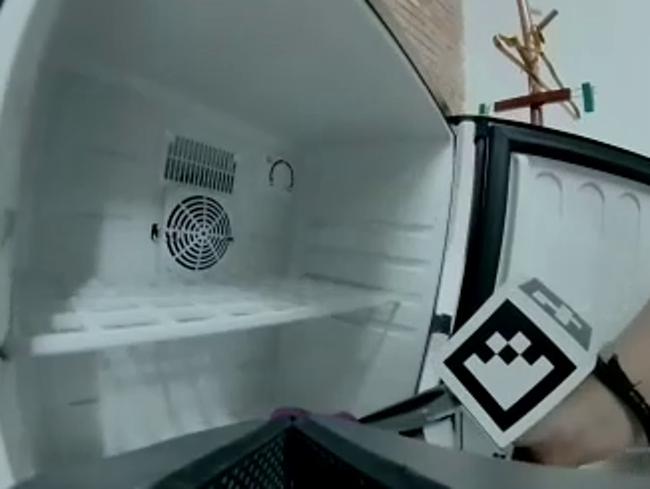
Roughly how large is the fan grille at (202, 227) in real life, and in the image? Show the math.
True size ≈ 8.0 cm
Edge pixels: (172, 258), (223, 207)
Size in the image = √((223 - 172)² + (258 - 207)²) = 72 px
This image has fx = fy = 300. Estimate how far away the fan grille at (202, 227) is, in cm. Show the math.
Distance from the camera = focal length × true size / size in the image = 300 × 8.0 / 72 = 33.3 cm
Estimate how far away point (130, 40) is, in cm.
18.1
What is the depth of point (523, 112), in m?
0.590
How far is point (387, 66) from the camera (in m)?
0.201
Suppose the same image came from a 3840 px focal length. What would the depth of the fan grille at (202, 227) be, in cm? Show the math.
Distance from the camera = focal length × true size / size in the image = 3840 × 8.0 / 72 = 426.7 cm
